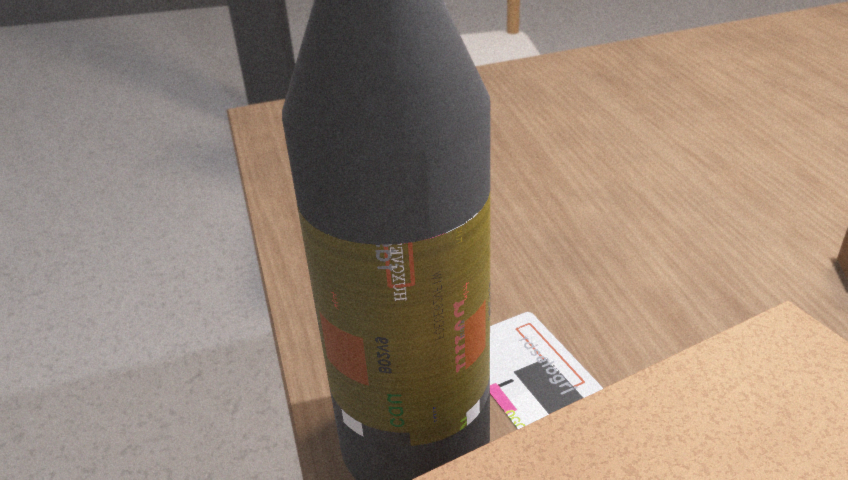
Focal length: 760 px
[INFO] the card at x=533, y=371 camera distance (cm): 41.9
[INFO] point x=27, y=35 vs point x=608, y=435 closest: point x=608, y=435
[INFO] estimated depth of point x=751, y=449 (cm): 30.1
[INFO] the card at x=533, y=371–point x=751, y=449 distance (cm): 13.7
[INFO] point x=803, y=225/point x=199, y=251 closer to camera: point x=803, y=225
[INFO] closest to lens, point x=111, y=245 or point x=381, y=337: point x=381, y=337
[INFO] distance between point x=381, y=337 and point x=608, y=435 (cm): 10.1
